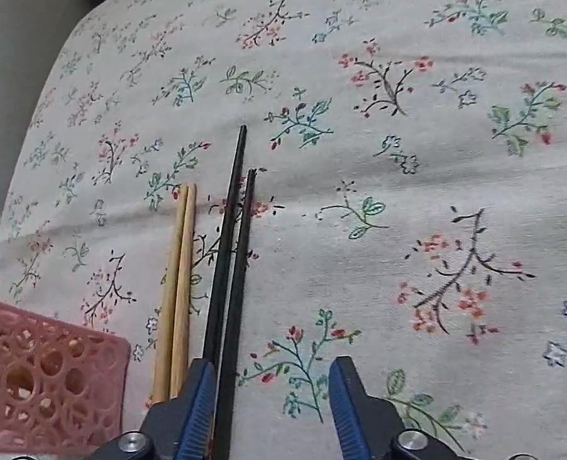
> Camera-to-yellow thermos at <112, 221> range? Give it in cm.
I don't see the yellow thermos anywhere in the frame.
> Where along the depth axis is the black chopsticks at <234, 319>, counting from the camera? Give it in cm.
Approx. 17.4 cm
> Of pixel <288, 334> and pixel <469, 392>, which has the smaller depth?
Pixel <469, 392>
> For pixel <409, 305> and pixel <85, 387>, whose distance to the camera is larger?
Pixel <85, 387>
